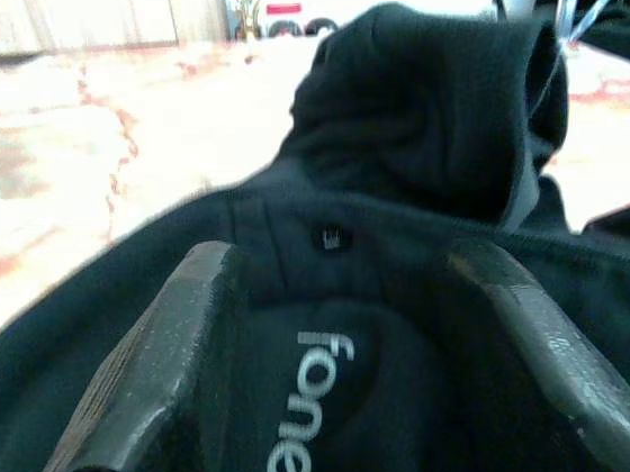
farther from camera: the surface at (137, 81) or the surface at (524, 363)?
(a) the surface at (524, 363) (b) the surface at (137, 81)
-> (b)
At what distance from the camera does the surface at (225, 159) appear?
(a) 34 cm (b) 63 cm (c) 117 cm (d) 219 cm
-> (a)
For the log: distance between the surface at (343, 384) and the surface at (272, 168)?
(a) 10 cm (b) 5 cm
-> (a)
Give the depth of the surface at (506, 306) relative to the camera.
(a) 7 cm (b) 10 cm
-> (a)
